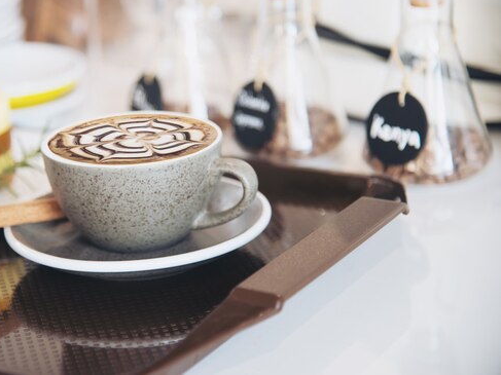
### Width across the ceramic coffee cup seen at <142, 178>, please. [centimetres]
8.2 centimetres

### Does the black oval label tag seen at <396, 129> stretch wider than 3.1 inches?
no

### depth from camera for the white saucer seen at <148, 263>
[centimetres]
84.2 centimetres

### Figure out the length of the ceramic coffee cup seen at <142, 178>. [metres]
0.124 metres

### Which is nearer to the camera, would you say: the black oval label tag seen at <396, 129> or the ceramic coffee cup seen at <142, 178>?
the ceramic coffee cup

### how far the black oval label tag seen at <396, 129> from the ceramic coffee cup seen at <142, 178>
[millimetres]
254 millimetres

